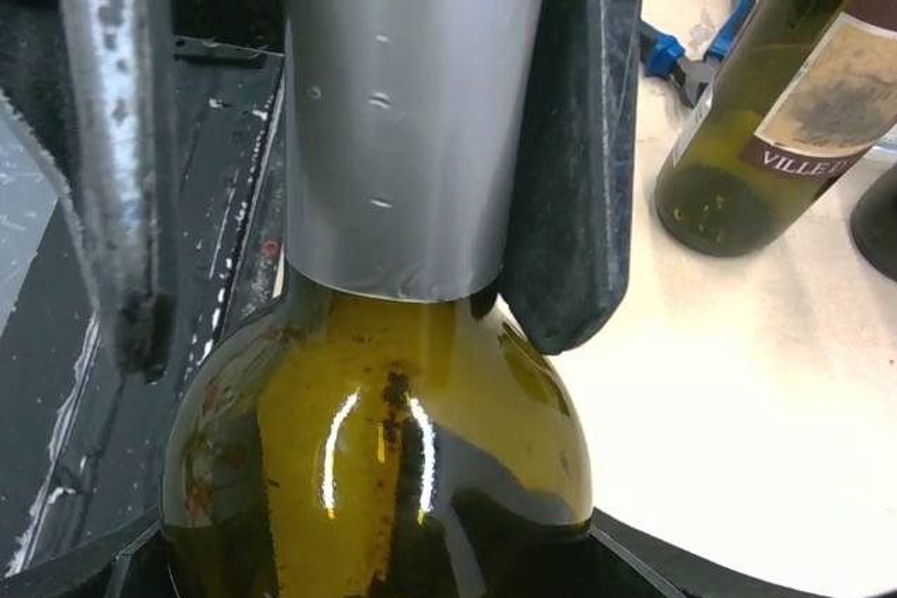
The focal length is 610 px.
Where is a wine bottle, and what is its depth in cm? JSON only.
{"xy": [834, 64], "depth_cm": 22.7}
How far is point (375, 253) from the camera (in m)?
0.075
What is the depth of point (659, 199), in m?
0.346
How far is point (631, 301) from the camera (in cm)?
33.1
